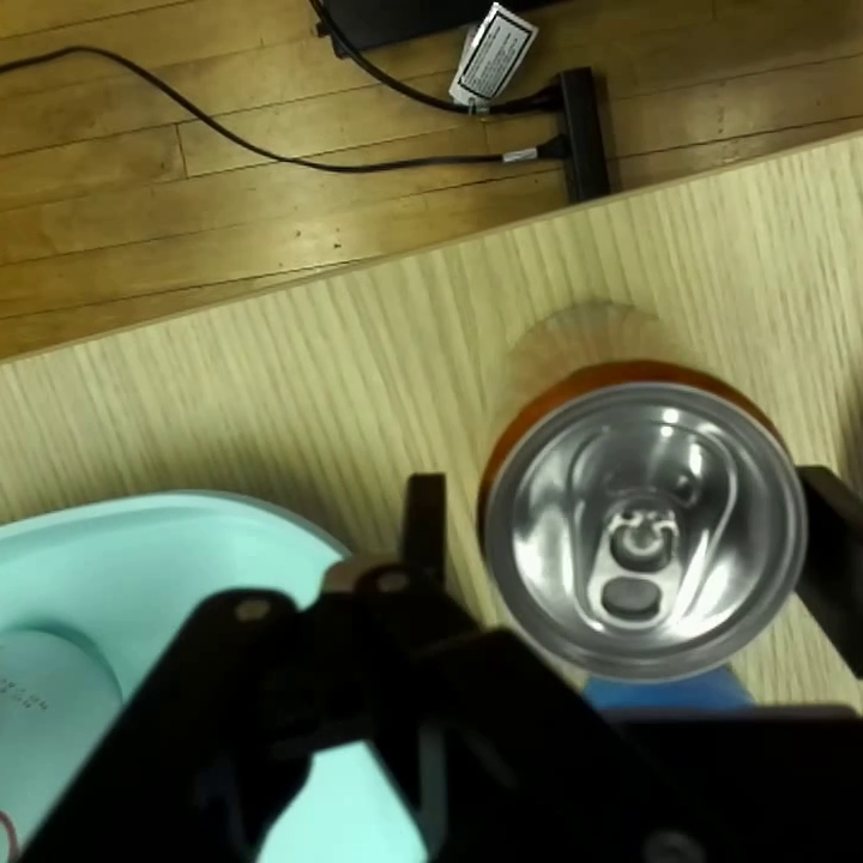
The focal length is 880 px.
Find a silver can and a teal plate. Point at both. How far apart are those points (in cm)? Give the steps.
Silver can: at (643, 499), depth ~ 14.6 cm
Teal plate: at (104, 571), depth ~ 27.1 cm
Difference in the image plane ~ 14.3 cm
Depth difference = 27.1 - 14.6 = 12.5 cm
Straight-line distance = sqrt(difference in the image plane**2 + depth difference**2) = sqrt(14.3**2 + 12.5**2) = 19.0 cm
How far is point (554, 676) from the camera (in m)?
0.095
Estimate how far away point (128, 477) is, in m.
0.267
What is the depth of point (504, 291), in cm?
24.5
